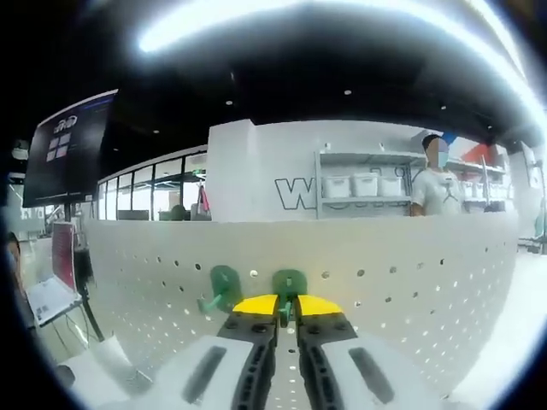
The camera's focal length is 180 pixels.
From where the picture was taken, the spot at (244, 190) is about 101.3 inches away.
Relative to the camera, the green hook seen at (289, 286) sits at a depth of 4.7 inches.
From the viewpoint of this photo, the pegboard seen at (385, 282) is 4.4 inches away.
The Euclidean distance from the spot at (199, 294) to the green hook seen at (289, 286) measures 3.2 inches.
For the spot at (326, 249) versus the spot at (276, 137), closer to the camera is the spot at (326, 249).
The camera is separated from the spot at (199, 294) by 5.2 inches.
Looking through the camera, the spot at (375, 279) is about 4.4 inches away.
